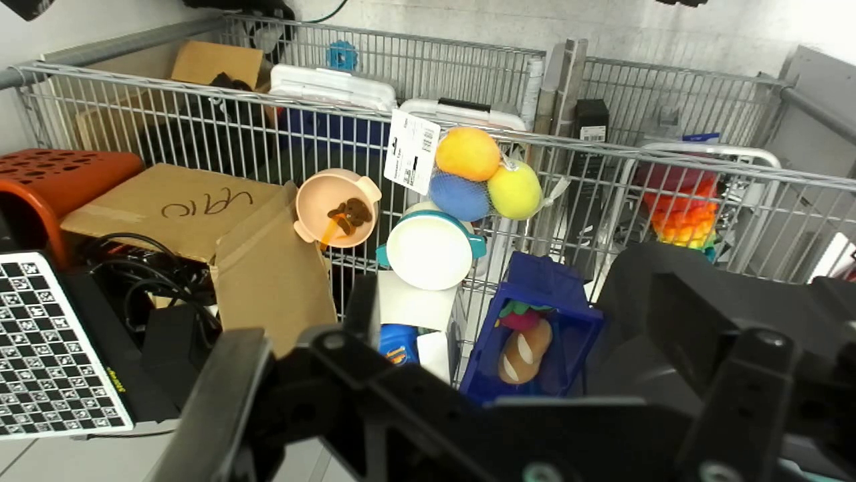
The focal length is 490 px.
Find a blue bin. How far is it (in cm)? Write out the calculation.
Position in the image: (542, 283)
Edges: (485, 318), (584, 361)
Size in pixels = √((584 − 485)² + (361 − 318)²) = 108 px
True size ≈ 13.4 cm
Distance = focal length × true size / size in pixels = 490 × 13.4 / 108 = 60.8 cm
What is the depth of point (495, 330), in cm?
69.9
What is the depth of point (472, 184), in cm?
62.9
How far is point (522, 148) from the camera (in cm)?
71.0
